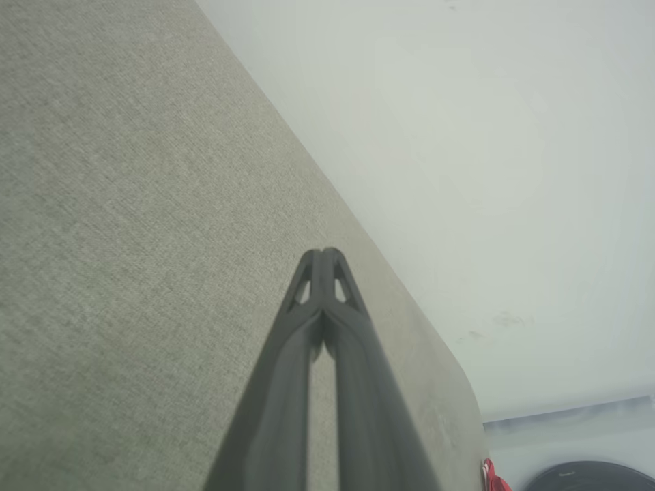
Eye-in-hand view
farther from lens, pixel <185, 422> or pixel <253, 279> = pixel <253, 279>
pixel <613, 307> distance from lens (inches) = 31
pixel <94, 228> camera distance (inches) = 7
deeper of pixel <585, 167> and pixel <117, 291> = pixel <585, 167>
